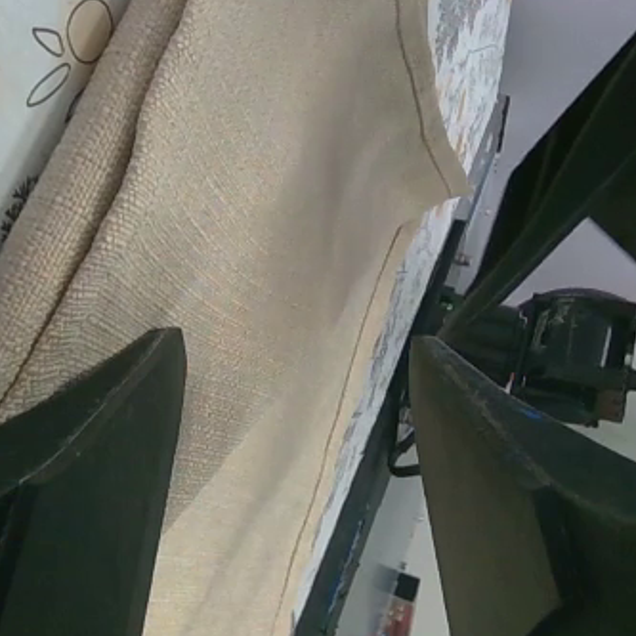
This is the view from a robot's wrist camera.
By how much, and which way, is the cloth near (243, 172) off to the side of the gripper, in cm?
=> 1.1cm left to line up with the cloth near (243, 172).
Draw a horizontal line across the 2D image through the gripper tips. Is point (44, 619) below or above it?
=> Point (44, 619) appears below the gripper tips in the 2D image.
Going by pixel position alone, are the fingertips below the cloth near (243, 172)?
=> Yes.
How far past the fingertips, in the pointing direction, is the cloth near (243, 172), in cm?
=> The cloth near (243, 172) is 3.5cm ahead.
